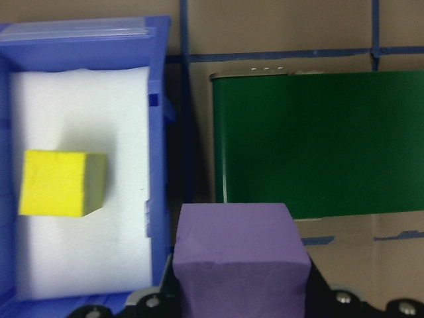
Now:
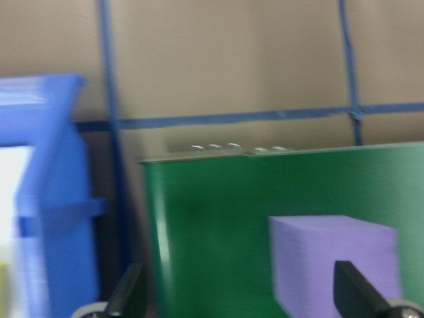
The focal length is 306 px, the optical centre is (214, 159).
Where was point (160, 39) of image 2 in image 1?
out of view
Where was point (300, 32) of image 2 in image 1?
out of view
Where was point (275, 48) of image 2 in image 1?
out of view
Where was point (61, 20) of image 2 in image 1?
out of view
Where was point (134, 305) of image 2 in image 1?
on the gripper
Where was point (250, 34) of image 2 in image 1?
out of view
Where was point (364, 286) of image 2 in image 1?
on the gripper
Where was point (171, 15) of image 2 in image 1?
out of view
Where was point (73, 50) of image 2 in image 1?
out of view
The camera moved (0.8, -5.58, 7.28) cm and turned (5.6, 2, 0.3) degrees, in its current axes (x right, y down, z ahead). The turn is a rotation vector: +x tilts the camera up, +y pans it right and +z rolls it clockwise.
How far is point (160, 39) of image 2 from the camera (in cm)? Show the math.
In image 1: out of view, so can't triangulate
Depth by eye ≈ 31.4 cm
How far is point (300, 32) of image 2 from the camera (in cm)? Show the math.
In image 1: out of view, so can't triangulate
Depth by eye ≈ 32.4 cm
